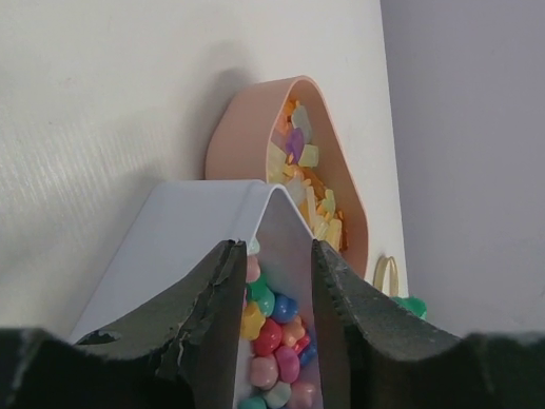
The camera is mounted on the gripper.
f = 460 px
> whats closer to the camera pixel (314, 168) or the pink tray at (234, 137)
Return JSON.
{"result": "pink tray at (234, 137)"}
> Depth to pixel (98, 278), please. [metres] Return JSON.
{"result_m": 0.185}
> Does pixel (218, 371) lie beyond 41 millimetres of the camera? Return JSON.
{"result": true}
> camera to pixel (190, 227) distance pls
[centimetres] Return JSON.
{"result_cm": 18.3}
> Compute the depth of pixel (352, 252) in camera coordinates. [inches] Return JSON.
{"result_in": 15.0}
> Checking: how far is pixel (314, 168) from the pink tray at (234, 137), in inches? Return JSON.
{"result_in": 4.5}
